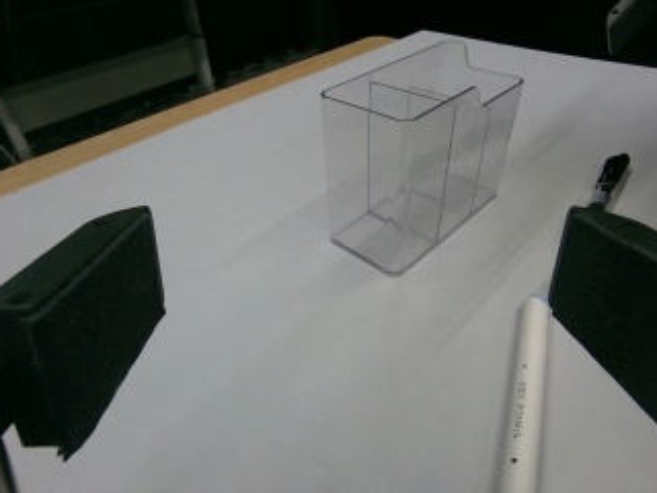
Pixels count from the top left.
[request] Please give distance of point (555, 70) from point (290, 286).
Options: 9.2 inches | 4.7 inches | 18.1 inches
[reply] 18.1 inches
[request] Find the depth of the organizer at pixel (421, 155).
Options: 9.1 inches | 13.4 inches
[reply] 9.1 inches
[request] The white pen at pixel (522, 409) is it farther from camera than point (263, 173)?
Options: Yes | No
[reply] No
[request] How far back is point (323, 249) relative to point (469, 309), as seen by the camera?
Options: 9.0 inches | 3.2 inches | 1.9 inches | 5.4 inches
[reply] 1.9 inches
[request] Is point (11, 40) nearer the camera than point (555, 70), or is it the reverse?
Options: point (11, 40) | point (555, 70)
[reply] point (555, 70)
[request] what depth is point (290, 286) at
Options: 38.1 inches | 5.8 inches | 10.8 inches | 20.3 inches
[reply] 10.8 inches
